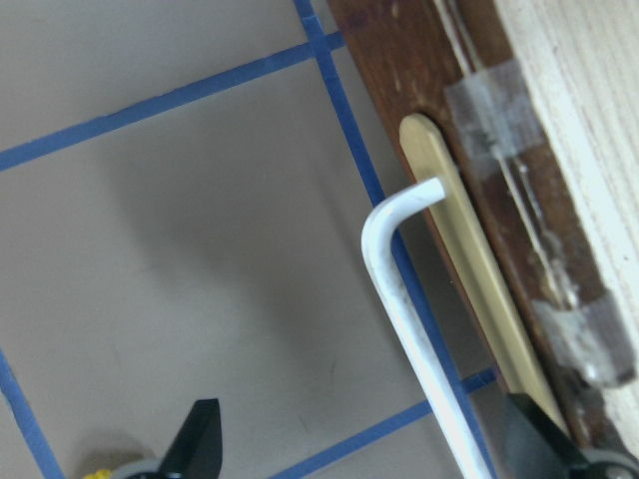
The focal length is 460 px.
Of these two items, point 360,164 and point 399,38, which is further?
point 360,164

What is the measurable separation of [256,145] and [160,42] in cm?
7.9

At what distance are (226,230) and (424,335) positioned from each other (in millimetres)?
160

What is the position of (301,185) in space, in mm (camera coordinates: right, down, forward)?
(-13, -35, 285)

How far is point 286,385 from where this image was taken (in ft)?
0.944

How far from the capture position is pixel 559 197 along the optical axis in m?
0.107

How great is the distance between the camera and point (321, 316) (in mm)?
290

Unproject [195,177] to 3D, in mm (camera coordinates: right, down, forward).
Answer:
(-75, -38, 274)

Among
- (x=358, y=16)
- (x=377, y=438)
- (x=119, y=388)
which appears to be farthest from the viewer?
(x=377, y=438)

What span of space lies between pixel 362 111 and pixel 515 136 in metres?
0.196

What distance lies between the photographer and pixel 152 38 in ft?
0.877

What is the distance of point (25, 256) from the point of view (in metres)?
0.259

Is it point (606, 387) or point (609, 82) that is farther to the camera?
point (609, 82)

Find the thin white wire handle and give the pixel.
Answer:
(400, 290)

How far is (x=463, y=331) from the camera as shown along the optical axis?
1.007 feet

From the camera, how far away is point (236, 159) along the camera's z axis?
0.278 meters

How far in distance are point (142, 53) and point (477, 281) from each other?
0.228 meters

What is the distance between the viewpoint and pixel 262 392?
285mm
